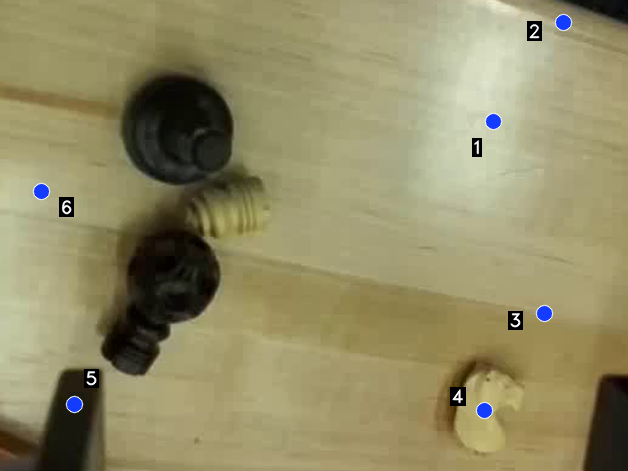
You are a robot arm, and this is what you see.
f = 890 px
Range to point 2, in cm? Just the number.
29.5
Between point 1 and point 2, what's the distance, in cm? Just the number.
3.6
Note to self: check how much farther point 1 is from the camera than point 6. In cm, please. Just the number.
5.2
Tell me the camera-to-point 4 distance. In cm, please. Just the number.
32.0
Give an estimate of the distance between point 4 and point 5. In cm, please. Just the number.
21.3
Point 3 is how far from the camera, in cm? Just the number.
32.8
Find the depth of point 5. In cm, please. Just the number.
13.4
